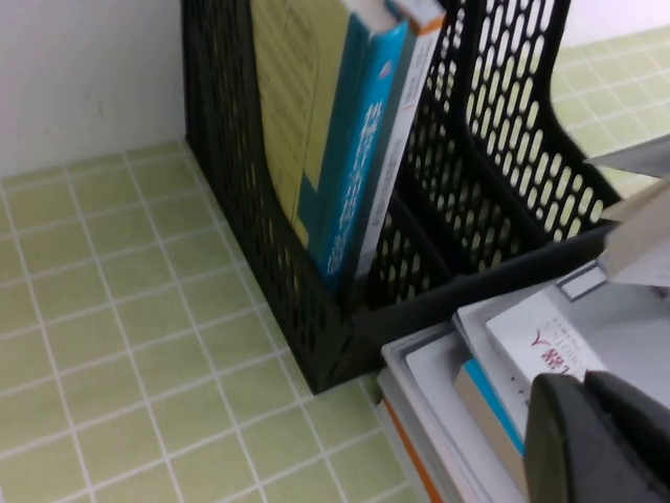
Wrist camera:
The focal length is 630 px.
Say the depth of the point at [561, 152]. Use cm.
52.8 cm
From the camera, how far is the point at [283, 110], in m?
0.358 m
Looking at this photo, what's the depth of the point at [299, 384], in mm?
471 mm
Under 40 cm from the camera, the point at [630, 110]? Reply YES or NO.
NO
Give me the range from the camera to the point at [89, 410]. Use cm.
43.1 cm
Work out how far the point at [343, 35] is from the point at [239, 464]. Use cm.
29.2 cm
